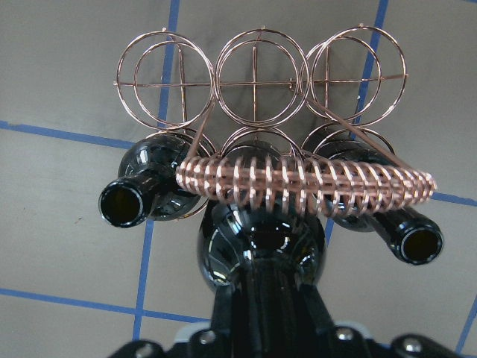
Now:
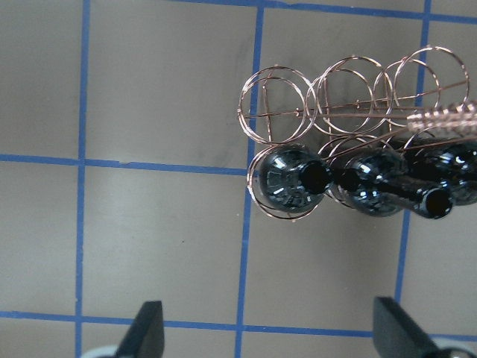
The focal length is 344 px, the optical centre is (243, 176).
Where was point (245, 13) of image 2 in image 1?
out of view
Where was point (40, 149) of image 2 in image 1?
out of view
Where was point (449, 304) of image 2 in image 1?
[365, 312]
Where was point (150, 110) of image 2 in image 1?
[43, 64]
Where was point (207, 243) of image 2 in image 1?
[107, 223]
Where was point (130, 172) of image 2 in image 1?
[20, 135]
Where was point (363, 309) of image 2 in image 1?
hidden
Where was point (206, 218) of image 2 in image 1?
hidden
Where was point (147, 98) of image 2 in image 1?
[39, 49]
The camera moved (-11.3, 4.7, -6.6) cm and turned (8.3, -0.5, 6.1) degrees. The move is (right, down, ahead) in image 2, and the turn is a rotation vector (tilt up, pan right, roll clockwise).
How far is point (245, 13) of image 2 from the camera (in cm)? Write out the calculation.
In image 1: out of view, so can't triangulate
Depth by eye ≈ 48.1 cm
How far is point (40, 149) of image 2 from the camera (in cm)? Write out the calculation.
In image 1: out of view, so can't triangulate
Depth by eye ≈ 49.4 cm
